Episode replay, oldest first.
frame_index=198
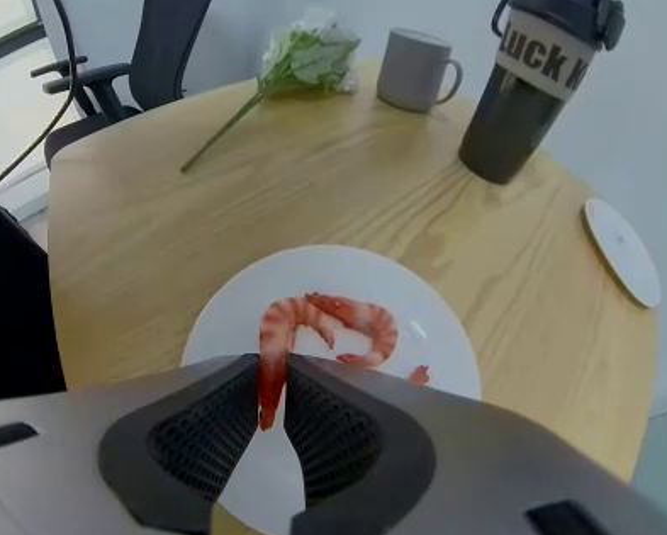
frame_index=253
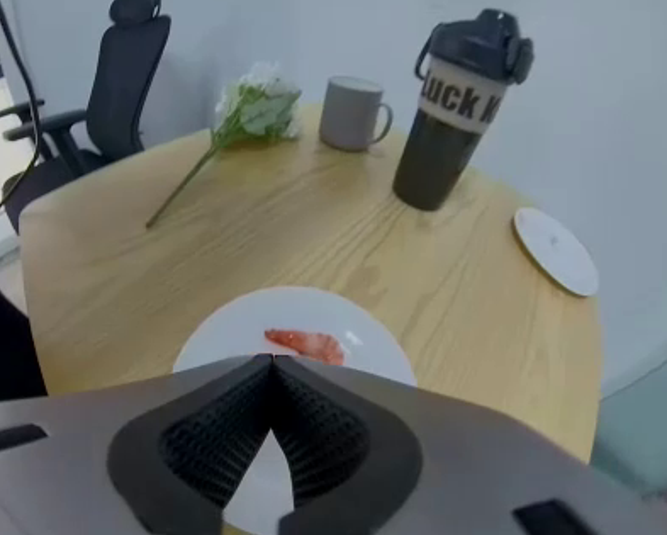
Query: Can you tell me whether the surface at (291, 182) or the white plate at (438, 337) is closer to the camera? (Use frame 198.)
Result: The white plate at (438, 337)
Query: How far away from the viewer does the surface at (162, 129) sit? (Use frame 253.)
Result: 108.2 centimetres
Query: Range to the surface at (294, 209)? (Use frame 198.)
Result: 18.6 centimetres
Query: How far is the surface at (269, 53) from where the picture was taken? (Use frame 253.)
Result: 76.8 centimetres
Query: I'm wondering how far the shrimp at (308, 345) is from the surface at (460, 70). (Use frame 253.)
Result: 25.3 centimetres
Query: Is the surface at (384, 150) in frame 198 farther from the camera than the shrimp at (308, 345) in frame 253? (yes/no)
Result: Yes
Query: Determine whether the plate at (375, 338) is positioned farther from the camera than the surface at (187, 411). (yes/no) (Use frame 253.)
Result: Yes
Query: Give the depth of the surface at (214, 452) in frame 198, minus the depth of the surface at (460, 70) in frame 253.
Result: -10.6 centimetres
